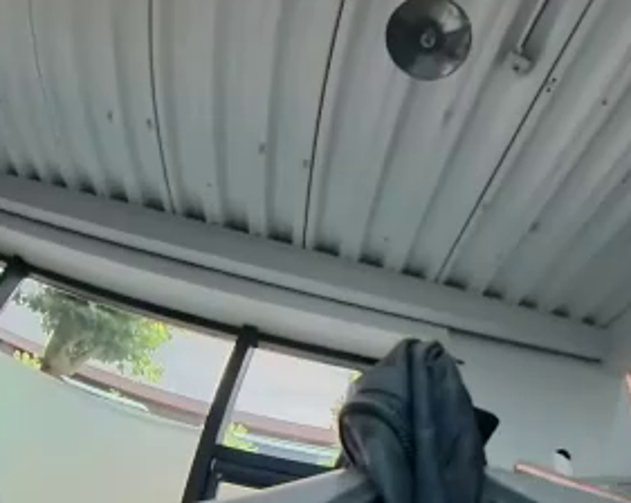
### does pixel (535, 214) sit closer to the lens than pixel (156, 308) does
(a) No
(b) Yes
(b) Yes

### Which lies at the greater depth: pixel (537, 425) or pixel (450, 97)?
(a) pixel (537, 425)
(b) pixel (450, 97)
(a) pixel (537, 425)

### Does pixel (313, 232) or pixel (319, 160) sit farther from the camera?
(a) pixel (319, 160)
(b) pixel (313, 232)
(b) pixel (313, 232)

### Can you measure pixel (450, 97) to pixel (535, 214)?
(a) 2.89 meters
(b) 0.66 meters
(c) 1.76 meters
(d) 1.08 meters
(b) 0.66 meters

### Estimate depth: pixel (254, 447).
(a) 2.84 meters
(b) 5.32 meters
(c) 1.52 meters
(c) 1.52 meters

